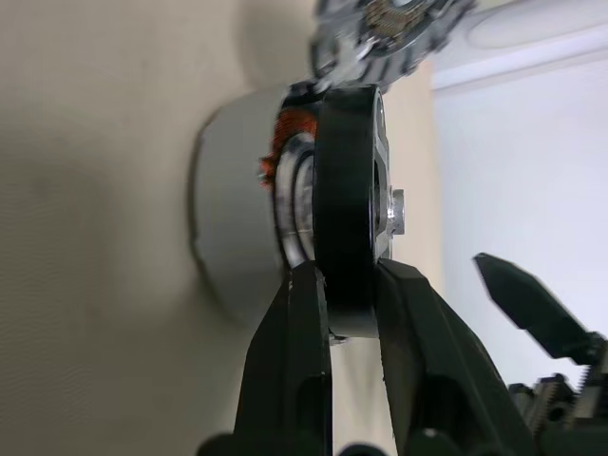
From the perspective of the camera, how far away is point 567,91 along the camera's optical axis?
793mm

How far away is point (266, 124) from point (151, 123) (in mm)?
31

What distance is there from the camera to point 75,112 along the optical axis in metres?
0.077

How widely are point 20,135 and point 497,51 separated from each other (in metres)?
0.979

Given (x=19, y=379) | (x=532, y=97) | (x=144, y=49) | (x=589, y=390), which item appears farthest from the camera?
(x=532, y=97)

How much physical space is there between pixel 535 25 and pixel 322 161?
97.7cm

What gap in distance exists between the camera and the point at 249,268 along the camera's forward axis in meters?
0.104

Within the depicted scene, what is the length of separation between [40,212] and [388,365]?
3.00 inches

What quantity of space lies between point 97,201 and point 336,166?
5.4 cm

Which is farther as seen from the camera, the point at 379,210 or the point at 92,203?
the point at 379,210

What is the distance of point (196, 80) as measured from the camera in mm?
112

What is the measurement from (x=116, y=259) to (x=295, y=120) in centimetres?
7.2

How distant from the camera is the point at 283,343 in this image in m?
0.068

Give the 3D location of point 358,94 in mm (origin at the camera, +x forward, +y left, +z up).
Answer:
(102, -15, 37)

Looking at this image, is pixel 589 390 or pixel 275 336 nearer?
pixel 275 336

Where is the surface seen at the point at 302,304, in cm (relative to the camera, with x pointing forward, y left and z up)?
(7.7, 0.1, -1.5)

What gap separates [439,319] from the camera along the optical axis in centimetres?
7.1

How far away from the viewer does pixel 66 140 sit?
2.97 inches

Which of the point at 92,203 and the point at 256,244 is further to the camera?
the point at 256,244

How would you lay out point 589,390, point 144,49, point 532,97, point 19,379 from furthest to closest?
point 532,97 → point 589,390 → point 144,49 → point 19,379

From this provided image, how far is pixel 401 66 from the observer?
0.498 ft

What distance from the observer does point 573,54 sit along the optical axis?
78.4 centimetres

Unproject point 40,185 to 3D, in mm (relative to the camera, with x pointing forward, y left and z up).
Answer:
(71, 51, 9)
